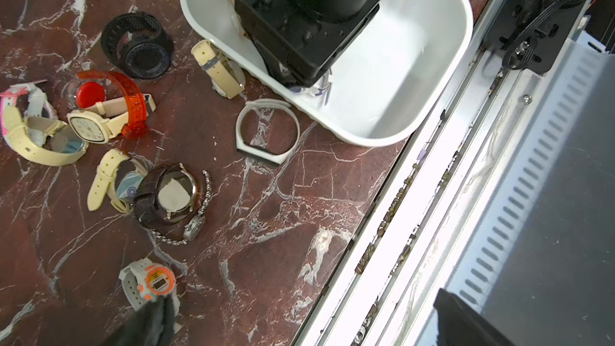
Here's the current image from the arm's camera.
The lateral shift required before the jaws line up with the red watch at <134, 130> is 16.8 cm to the left.
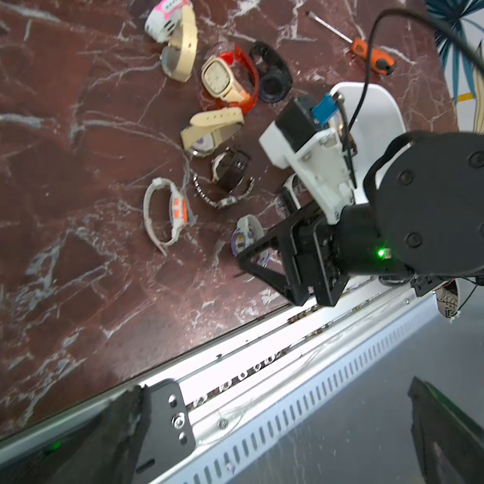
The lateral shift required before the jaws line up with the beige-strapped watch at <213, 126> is 6.9 cm to the left.
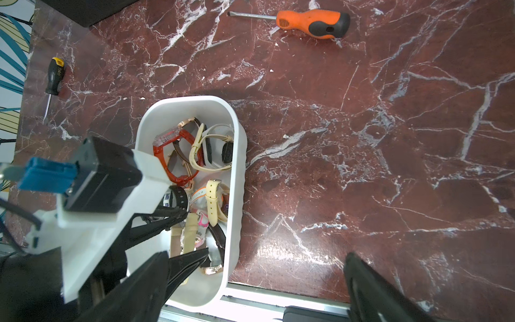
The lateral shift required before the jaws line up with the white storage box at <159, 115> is 14.1 cm to the left.
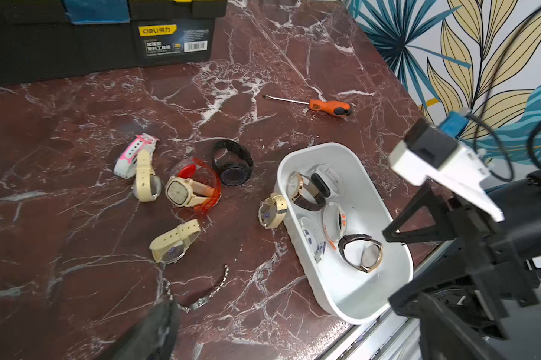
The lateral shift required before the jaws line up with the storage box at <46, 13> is 29.3 cm to the left.
